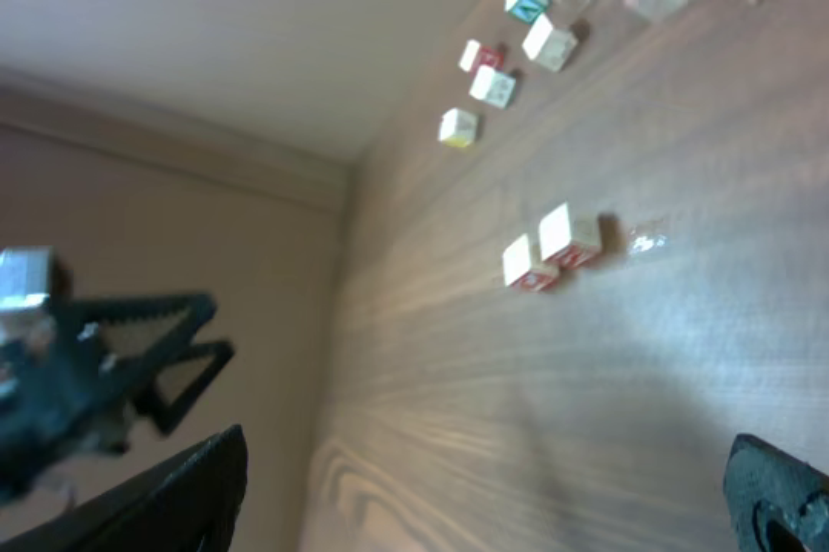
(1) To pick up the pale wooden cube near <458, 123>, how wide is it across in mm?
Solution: Around 41 mm
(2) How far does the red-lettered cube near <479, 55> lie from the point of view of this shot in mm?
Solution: Around 525 mm
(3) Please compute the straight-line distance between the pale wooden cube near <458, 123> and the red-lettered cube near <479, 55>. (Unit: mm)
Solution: Around 73 mm
